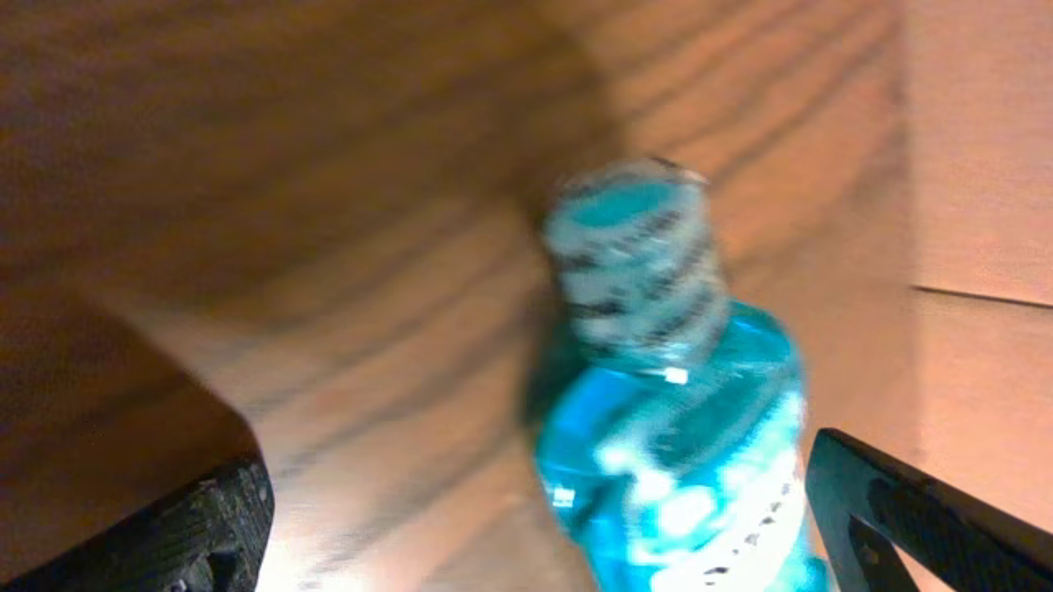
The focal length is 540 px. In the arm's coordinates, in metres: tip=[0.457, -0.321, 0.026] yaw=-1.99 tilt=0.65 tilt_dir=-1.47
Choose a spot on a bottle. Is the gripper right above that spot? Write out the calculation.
Bottle: pixel (670, 467)
Where the gripper would land: (446, 434)
Offset right in the image ~ 0.037 m
Offset up in the image ~ -0.004 m
Image right, in the arm's axes = (cos(yaw), sin(yaw)) = (cos(-1.99), sin(-1.99)) = (-0.407, -0.913)
Image up, in the arm's axes = (-sin(yaw), cos(yaw)) = (0.913, -0.407)
Move = offset right * image right + offset up * image up = 0.037 * (-0.407, -0.913) + (-0.004) * (0.913, -0.407) = (-0.019, -0.032) m
New position = tip + move = (0.457, -0.321) + (-0.019, -0.032) = (0.438, -0.353) m
Distance to move = sqrt((-0.019)**2 + (-0.032)**2) = 0.037 m
Lined up (within 0.02 m)? 0.037 >= 0.02, so no
